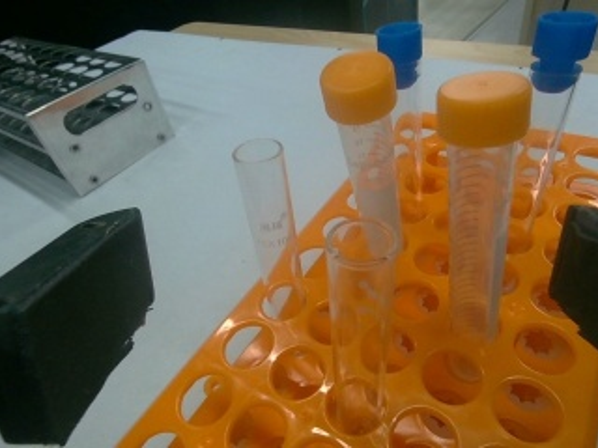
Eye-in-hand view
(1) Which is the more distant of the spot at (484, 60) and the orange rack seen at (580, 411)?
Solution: the spot at (484, 60)
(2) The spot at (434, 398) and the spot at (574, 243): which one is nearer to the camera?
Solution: the spot at (574, 243)
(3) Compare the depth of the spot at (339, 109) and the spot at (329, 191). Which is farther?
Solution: the spot at (329, 191)
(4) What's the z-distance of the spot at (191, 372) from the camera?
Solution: 146mm
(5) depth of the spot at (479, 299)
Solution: 126mm
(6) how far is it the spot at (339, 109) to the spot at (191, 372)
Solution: 104mm
